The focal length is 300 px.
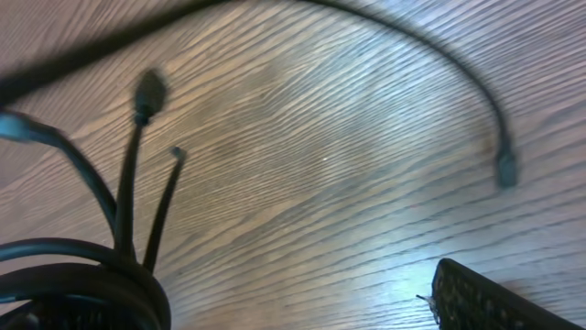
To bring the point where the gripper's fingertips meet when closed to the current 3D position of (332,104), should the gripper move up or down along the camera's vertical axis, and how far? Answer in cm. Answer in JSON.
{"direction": "up", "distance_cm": 7.9}

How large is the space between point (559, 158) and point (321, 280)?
0.615 ft

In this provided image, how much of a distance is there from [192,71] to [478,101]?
22.9 centimetres

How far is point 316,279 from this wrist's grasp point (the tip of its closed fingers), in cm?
17.7

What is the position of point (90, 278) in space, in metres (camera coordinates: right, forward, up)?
(-0.050, 0.074, -0.029)

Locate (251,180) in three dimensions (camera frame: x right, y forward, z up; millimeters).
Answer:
(-35, 266, -15)

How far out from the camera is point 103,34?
0.309 metres

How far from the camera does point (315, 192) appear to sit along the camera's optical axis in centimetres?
24.3

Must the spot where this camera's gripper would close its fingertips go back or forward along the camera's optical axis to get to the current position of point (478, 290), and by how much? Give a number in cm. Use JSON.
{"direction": "back", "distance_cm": 2.2}

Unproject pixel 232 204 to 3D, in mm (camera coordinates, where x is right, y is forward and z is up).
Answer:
(-55, 280, -39)

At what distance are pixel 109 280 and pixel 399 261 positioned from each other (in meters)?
0.202

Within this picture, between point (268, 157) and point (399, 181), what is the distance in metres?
0.107

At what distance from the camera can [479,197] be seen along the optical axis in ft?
0.641

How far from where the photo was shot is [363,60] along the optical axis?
0.688ft

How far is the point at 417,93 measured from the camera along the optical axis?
0.653 feet

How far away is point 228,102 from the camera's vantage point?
0.858ft

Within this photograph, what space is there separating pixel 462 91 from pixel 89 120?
378mm

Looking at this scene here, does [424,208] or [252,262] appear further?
[252,262]

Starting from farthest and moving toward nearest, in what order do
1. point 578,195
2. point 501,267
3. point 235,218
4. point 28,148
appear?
1. point 28,148
2. point 235,218
3. point 501,267
4. point 578,195

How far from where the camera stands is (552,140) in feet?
0.572

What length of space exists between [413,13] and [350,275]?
0.199m

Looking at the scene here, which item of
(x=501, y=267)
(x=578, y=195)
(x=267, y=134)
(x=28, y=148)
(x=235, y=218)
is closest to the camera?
(x=578, y=195)

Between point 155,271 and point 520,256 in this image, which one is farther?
point 155,271

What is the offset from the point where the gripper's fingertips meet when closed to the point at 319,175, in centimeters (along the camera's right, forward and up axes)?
(2.3, 14.5, 2.5)

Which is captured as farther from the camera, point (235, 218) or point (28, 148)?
point (28, 148)

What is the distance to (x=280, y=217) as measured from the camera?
0.857ft

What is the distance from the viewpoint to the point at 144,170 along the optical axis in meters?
0.321
